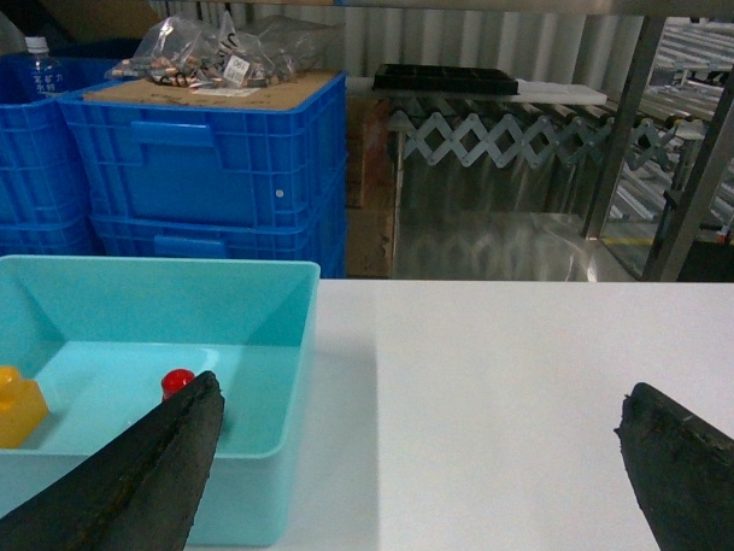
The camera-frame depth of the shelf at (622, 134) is 49 inches.
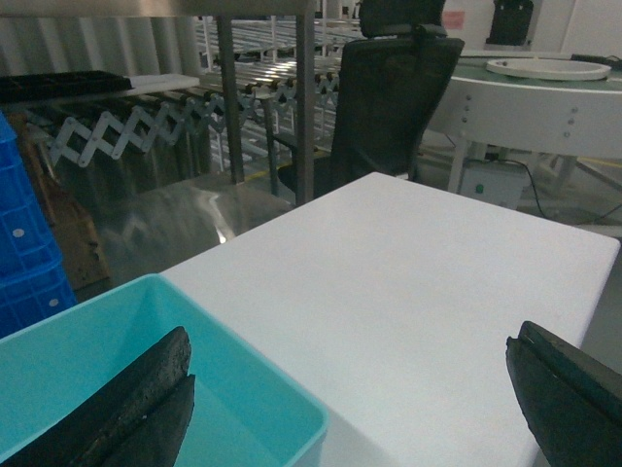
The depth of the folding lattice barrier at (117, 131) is 54 inches.
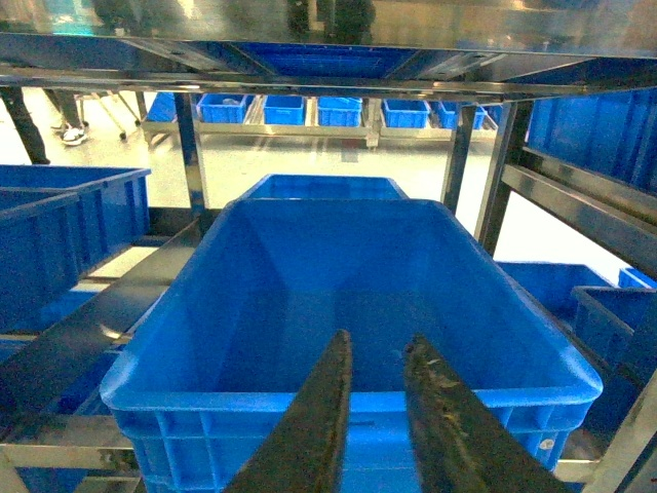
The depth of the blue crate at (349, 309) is 26 inches.
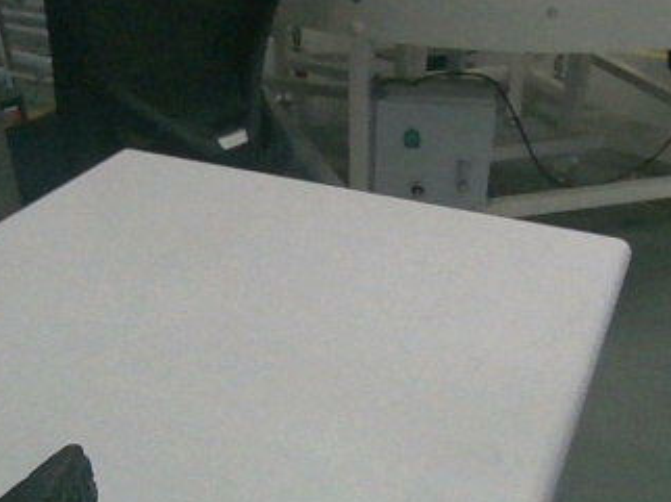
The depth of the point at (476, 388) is 20 inches.
